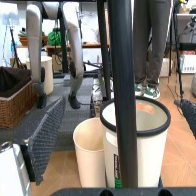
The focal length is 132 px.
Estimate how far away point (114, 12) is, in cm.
23.1
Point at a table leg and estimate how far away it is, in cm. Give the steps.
Pixel: (122, 94)
Opposite edges: (114, 94), (134, 93)
Apparent size = √((134 - 114)² + (94 - 93)²) = 20 px
Physical size ≈ 4.4 cm
Distance from the camera = focal length × physical size / apparent size = 132 × 4.4 / 20 = 29.0 cm
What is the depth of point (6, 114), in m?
0.881
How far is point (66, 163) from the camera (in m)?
0.841
